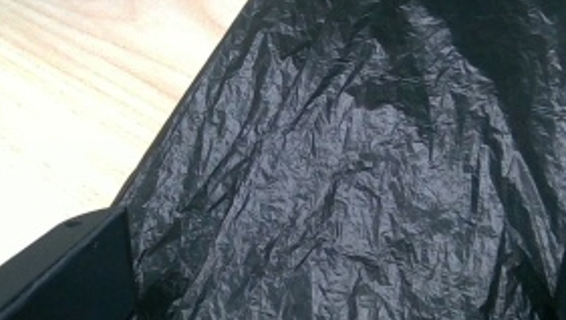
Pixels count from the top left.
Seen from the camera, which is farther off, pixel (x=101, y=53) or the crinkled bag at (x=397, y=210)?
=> pixel (x=101, y=53)
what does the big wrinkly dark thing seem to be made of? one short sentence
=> it looks like it's made of thin, shiny plastic.
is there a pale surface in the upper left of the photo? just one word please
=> yes
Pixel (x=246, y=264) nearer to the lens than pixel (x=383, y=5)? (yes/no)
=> yes
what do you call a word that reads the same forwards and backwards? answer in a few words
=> it's called a palindrome
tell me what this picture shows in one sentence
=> a crinkled black plastic sheet or bag is spread over a light wood-grain surface, with a dark gripper part poking in at the lower left.
